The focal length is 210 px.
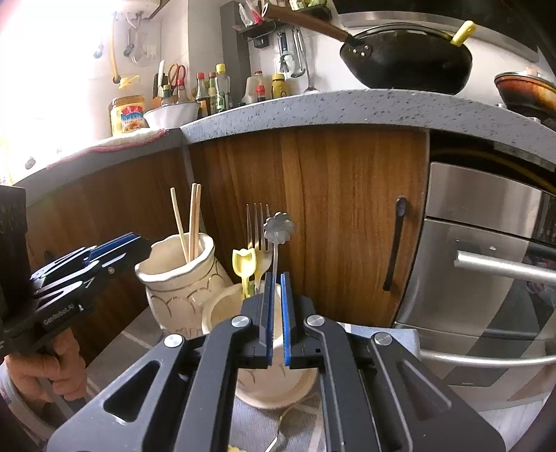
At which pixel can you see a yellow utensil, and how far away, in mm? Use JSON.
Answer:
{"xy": [245, 264], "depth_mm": 188}

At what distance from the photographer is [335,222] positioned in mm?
326

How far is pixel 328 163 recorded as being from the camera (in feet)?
0.960

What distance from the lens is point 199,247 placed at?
8.42 inches

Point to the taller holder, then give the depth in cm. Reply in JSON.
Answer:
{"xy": [181, 282], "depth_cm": 16.0}

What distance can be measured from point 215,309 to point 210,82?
2.624ft

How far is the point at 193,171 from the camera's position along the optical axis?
0.472 m

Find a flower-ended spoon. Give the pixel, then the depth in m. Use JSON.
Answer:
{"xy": [278, 229], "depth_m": 0.188}

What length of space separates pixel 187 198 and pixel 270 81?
2.256 feet

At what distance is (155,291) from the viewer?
161 mm

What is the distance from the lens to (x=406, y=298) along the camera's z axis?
303 mm

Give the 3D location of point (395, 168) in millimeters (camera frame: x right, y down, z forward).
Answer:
(157, -78, 241)

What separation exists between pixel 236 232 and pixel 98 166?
1.063 feet

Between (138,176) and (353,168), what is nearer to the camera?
(353,168)

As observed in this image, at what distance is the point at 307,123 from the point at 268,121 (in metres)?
0.062

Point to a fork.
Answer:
(257, 226)

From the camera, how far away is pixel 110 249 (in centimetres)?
14.7

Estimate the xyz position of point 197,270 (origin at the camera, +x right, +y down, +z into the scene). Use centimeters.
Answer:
(-6.5, 3.6, 16.9)

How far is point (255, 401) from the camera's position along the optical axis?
0.162m

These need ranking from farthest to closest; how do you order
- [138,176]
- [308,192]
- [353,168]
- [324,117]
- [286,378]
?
[138,176] > [308,192] > [353,168] > [324,117] > [286,378]

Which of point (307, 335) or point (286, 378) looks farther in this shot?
point (286, 378)
